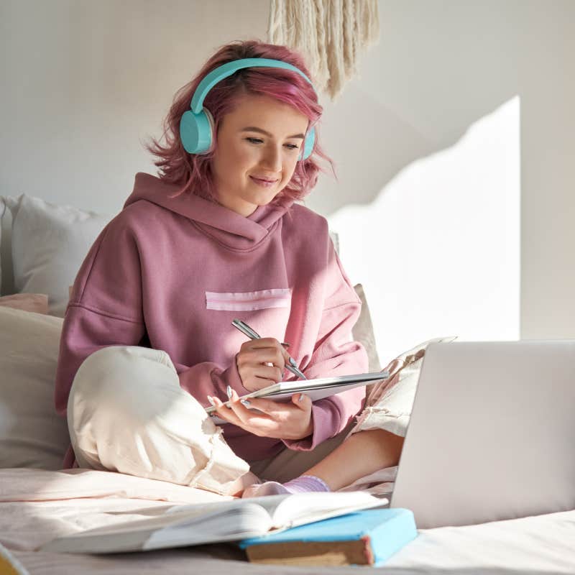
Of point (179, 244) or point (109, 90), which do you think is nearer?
point (179, 244)

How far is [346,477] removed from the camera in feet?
4.81

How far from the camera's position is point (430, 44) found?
118 inches

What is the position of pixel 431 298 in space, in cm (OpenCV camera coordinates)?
(50, 4, 301)

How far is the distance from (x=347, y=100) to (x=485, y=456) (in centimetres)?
198

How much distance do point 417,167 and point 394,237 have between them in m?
0.25

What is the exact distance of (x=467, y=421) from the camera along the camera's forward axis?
1063 millimetres

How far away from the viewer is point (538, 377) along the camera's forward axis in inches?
41.6

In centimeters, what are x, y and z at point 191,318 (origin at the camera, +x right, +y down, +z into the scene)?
(-18, 6, 167)

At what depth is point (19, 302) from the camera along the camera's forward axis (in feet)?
6.36

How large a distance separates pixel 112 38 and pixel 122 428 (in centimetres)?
152

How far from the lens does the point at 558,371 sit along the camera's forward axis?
3.46 feet

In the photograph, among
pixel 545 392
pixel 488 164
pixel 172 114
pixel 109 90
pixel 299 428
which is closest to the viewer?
pixel 545 392

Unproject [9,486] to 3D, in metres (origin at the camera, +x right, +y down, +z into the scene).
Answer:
(-0.40, 0.29, 1.26)

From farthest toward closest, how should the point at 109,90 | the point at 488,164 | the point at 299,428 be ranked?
the point at 488,164 → the point at 109,90 → the point at 299,428

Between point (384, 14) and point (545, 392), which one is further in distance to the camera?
point (384, 14)

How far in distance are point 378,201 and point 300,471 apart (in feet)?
4.81

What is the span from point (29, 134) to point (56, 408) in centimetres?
110

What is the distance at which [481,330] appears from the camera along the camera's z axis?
3082 mm

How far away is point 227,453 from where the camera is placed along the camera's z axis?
1.40 metres

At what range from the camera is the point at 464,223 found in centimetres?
305

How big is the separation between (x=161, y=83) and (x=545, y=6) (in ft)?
4.83
